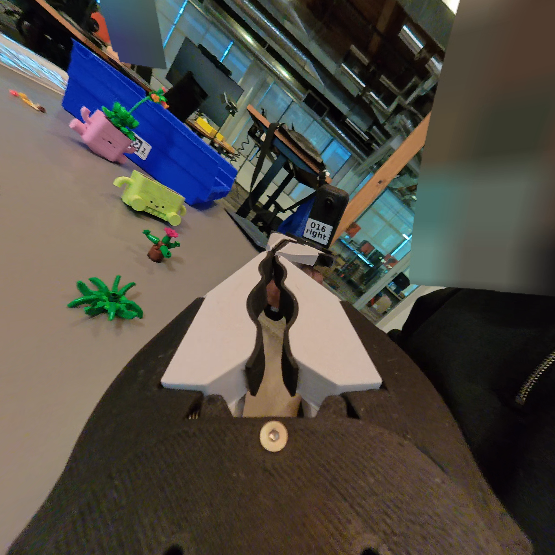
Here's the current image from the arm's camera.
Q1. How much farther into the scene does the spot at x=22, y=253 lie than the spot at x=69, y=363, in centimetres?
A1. Subtracting the depth of the spot at x=69, y=363 from that of the spot at x=22, y=253 gives 3.0 cm.

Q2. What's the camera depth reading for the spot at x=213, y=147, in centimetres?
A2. From the lens, the spot at x=213, y=147 is about 407.7 cm away.

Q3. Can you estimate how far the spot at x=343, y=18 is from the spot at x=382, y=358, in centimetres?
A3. distance from the spot at x=382, y=358 to the spot at x=343, y=18 is roughly 524.1 cm

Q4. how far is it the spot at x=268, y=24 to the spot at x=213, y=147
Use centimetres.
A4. The 3D distance between the spot at x=268, y=24 and the spot at x=213, y=147 comes to 249.9 cm.

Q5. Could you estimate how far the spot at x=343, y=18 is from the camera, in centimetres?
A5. Seen from the camera, the spot at x=343, y=18 lies at a depth of 346.9 cm.

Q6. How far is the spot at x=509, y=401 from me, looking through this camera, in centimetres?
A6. The camera is separated from the spot at x=509, y=401 by 18.5 cm.

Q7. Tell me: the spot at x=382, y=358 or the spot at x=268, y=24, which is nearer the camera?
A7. Between the spot at x=382, y=358 and the spot at x=268, y=24, the one closer to the camera is the spot at x=382, y=358.

